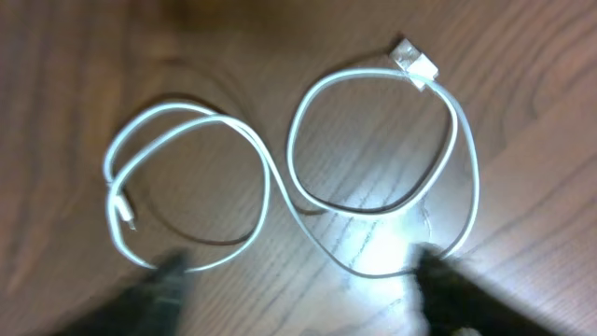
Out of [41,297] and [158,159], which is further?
[41,297]

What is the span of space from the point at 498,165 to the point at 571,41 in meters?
0.077

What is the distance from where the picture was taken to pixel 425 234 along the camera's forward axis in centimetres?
20.6

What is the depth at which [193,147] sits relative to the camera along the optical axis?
18.1cm

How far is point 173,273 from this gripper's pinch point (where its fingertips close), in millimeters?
36

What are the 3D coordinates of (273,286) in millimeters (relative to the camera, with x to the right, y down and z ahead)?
(-16, 86, 217)

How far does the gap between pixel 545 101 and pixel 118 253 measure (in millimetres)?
287

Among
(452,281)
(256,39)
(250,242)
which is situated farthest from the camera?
(250,242)

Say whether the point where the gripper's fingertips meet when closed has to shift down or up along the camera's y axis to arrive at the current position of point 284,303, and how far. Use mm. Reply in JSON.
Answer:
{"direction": "down", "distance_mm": 66}

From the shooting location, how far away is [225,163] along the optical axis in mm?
185

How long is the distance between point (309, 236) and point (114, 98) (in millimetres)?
145

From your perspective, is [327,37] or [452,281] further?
[327,37]

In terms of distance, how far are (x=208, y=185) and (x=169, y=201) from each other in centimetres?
2.8

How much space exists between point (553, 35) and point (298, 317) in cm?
24.1

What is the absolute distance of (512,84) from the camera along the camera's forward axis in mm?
174

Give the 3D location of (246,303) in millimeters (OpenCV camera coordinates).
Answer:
(-36, 101, 222)

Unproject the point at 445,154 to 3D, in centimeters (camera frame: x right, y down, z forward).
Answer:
(9.3, -0.8, 18.7)

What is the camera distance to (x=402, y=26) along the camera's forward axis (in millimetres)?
162

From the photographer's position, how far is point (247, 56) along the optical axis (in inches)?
6.48

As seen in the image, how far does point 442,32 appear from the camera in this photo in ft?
0.536

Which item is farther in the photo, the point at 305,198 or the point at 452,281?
the point at 305,198

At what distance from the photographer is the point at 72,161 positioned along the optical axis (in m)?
0.181

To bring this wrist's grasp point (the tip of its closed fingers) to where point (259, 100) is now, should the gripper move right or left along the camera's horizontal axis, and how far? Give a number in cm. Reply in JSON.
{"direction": "left", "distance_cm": 2.0}

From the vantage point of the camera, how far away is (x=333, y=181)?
19.1 cm

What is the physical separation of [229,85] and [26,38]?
10.7 cm

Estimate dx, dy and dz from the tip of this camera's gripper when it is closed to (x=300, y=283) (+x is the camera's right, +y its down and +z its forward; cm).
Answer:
(0.4, 4.9, 12.2)

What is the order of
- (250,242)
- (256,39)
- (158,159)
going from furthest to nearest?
(250,242) → (158,159) → (256,39)
